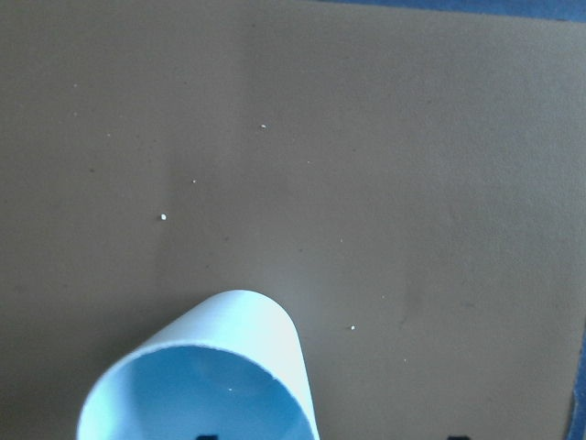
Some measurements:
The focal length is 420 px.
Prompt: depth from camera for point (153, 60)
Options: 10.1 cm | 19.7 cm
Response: 19.7 cm

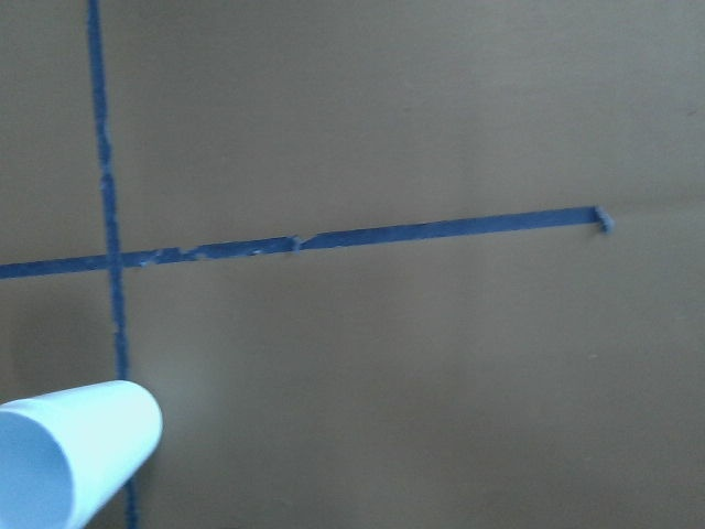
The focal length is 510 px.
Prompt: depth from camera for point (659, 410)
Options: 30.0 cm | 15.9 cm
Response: 30.0 cm

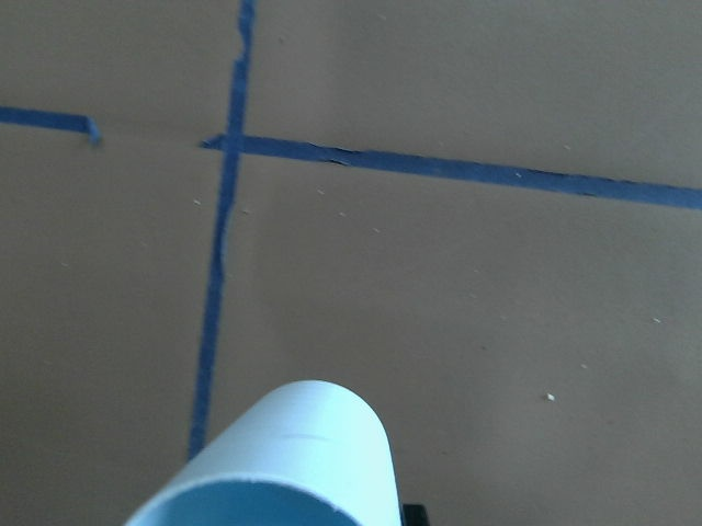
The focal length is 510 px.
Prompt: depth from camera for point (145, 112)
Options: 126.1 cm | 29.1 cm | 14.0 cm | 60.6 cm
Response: 29.1 cm

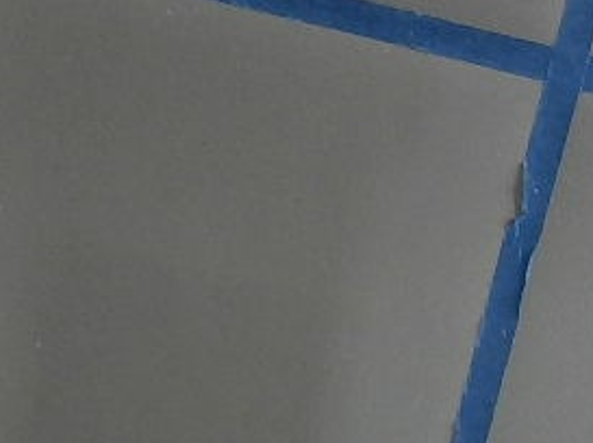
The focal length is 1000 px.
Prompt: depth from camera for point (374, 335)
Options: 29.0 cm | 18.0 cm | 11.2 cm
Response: 29.0 cm

